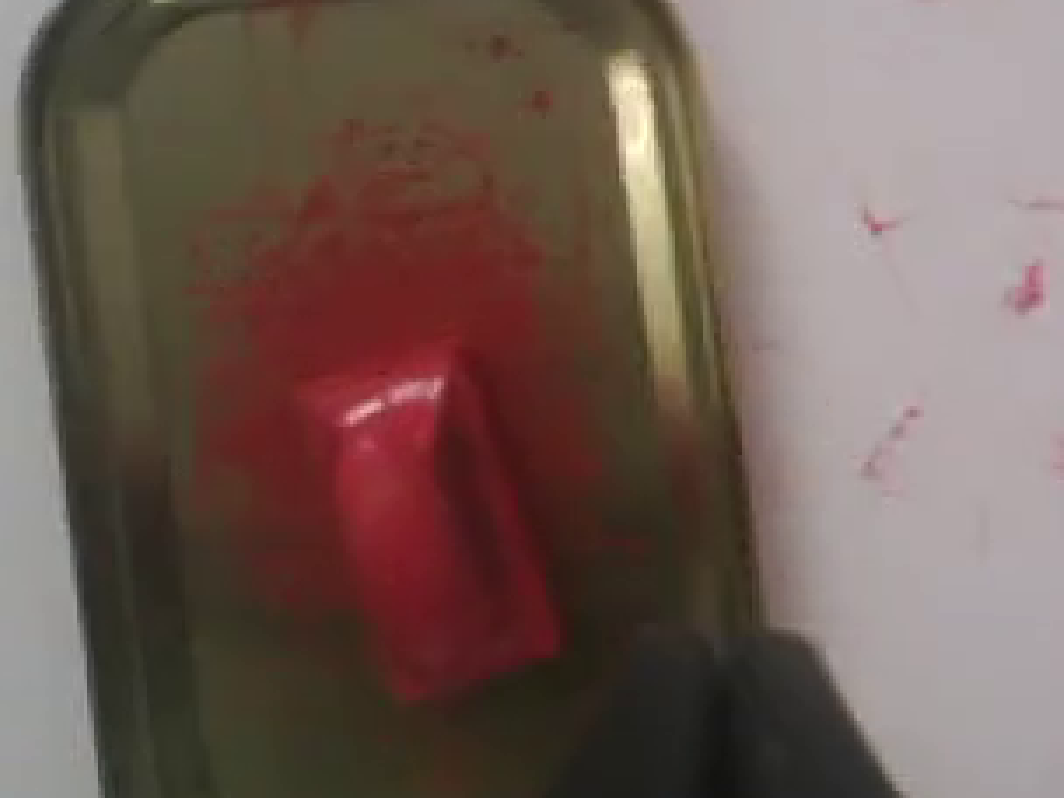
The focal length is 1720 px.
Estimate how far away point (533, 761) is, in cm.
22.9
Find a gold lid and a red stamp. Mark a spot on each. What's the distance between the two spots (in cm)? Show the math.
Gold lid: pixel (173, 75), depth ≈ 22.6 cm
Red stamp: pixel (425, 516), depth ≈ 20.5 cm
Difference across the image ≈ 6.7 cm
Depth difference = 22.6 − 20.5 = 2.1 cm
Distance = √(difference across the image² + depth difference²) = √(6.7² + 2.1²) = 7.0 cm
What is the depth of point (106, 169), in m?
0.225
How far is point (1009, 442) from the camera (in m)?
0.248
